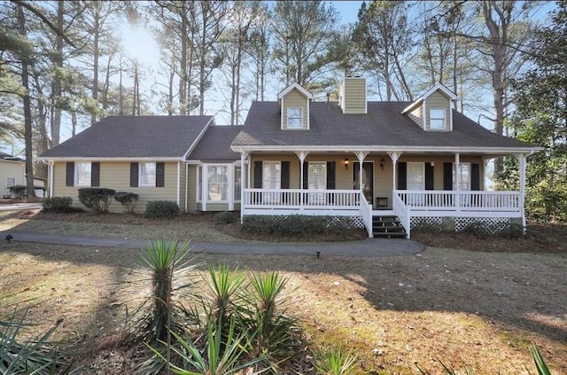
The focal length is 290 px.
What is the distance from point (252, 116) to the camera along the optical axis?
50.1 ft

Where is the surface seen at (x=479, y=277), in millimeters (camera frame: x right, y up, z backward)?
(4317, -1988, -6441)

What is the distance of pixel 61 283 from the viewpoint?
5.70 m

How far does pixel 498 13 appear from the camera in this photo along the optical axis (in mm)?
16031

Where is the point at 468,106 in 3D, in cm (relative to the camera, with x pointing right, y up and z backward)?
(1536, 670, -2434)

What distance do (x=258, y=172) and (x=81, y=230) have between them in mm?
7351

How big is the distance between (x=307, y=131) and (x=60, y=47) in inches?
832

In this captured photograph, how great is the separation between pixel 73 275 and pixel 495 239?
12984mm

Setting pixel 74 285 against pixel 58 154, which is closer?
pixel 74 285

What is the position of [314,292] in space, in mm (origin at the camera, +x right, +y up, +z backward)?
(582, -1934, -5418)

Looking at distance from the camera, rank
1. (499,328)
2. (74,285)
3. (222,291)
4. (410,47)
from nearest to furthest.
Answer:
1. (222,291)
2. (499,328)
3. (74,285)
4. (410,47)

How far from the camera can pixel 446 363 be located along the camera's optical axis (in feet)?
10.7

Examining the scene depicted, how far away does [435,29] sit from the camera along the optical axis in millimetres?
7559

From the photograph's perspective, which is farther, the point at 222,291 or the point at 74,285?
the point at 74,285

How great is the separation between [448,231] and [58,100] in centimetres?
2180

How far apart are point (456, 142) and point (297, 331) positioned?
11675 mm

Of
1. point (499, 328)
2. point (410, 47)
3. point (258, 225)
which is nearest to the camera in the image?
point (499, 328)

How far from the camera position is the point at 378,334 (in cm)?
388

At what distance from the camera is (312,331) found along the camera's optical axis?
3883 mm

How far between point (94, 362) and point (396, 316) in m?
4.01

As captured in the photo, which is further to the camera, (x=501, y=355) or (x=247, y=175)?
(x=247, y=175)

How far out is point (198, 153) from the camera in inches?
610

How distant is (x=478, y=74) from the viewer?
2223cm
